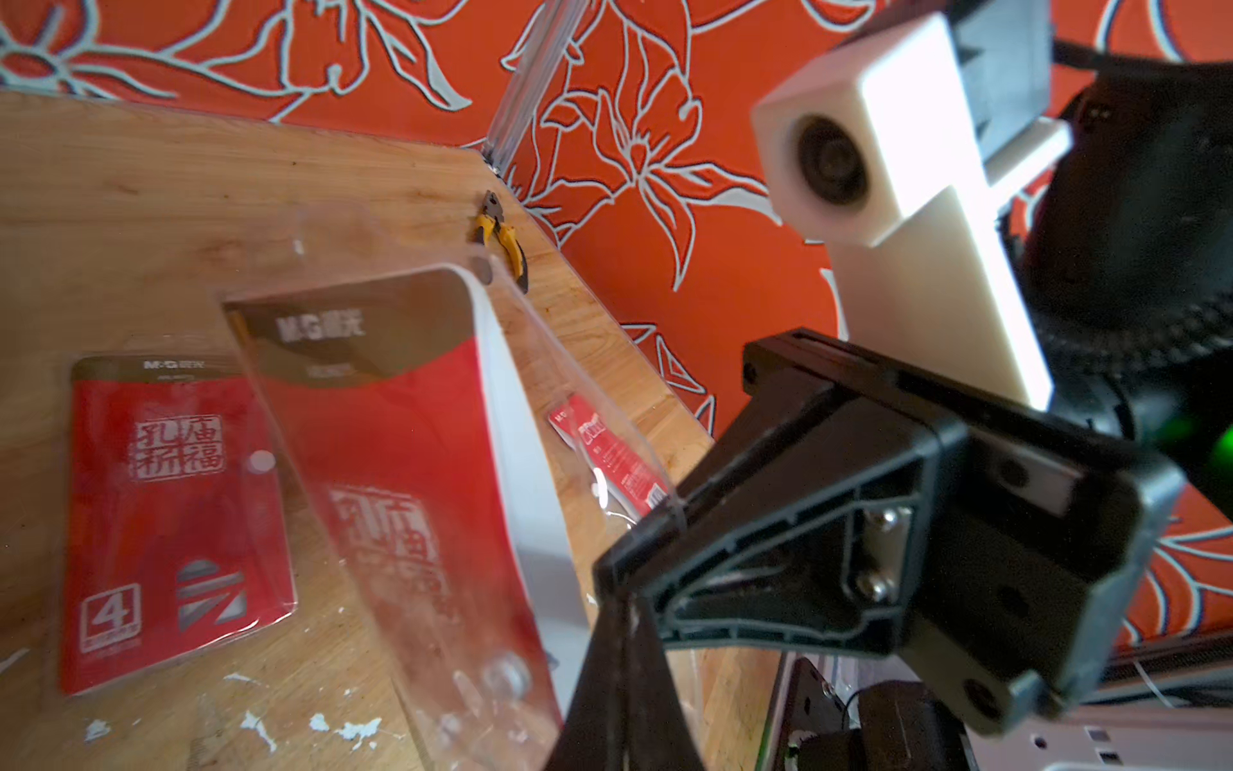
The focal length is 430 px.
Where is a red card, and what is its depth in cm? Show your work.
Position in the image: (177, 576)
Edges: (177, 656), (187, 356)
Size in pixels = √((187 − 177)² + (656 − 356)²) = 300 px
Real size ≈ 16.0 cm
Depth = focal length × real size ÷ size in pixels = 430 × 16.0 ÷ 300 = 22.9 cm
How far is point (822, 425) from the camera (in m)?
0.113
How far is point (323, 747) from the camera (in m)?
0.213
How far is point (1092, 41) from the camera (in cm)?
37.8
